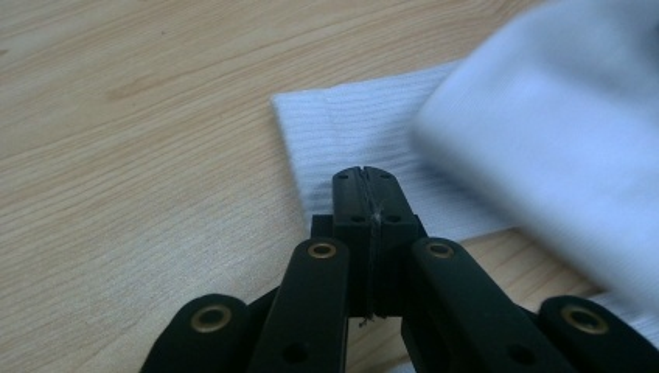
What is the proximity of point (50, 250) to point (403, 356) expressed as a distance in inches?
4.74

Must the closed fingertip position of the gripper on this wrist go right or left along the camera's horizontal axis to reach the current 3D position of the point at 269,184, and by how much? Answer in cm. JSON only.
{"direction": "left", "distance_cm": 3.1}

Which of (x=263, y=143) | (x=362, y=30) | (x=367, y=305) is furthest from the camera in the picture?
(x=362, y=30)

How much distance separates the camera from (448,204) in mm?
101

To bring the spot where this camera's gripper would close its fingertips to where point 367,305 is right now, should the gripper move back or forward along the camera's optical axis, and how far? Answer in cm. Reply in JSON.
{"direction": "back", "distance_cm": 3.7}

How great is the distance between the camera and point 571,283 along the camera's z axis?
10.4cm

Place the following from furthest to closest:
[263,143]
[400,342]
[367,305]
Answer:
[263,143] > [400,342] > [367,305]

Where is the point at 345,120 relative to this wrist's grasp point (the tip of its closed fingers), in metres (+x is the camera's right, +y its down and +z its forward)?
(-0.004, -0.031, 0.009)

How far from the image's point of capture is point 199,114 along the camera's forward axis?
136 millimetres

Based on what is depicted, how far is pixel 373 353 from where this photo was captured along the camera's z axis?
98 mm

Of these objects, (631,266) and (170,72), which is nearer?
(631,266)

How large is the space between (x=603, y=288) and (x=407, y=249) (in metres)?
0.064

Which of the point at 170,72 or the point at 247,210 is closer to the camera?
the point at 247,210

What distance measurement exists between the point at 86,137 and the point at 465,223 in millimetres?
144

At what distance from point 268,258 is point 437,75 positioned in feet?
0.330

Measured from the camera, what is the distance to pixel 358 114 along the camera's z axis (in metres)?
0.124

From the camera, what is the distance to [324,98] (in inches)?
5.21

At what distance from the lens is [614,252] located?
0.087 metres

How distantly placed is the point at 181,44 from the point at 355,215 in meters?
0.128

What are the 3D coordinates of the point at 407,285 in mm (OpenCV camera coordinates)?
(17, 21, 73)

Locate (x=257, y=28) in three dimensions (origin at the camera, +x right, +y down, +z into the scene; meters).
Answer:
(-0.034, -0.074, 0.157)

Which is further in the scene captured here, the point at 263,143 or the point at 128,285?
the point at 263,143

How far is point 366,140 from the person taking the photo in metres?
0.116

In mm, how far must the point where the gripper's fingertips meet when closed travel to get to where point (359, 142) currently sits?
23

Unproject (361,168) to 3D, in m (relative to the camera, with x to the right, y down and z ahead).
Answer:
(0.010, -0.006, 0.110)

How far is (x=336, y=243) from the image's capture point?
0.230 ft

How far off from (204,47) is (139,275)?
0.102 meters
